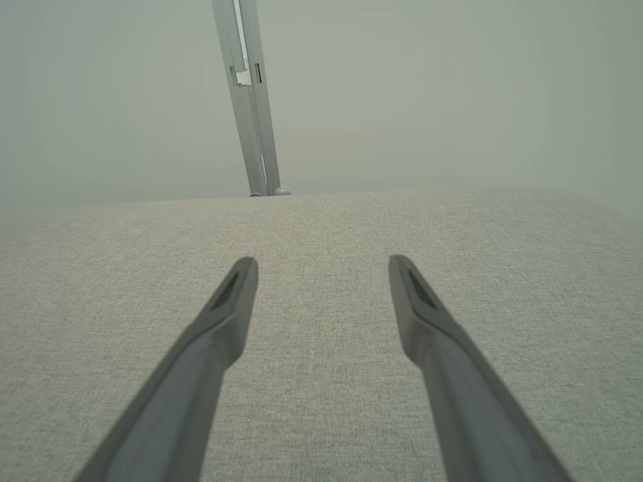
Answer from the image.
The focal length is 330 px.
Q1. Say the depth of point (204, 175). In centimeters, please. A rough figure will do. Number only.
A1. 75

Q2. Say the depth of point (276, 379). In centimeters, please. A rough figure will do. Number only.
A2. 21

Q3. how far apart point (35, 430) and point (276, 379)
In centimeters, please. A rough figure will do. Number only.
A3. 15

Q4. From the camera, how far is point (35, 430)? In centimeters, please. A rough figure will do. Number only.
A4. 18

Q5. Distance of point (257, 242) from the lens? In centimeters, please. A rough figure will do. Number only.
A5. 33

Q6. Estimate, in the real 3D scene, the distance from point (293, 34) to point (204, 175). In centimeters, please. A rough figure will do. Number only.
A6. 35

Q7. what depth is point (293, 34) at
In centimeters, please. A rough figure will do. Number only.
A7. 60

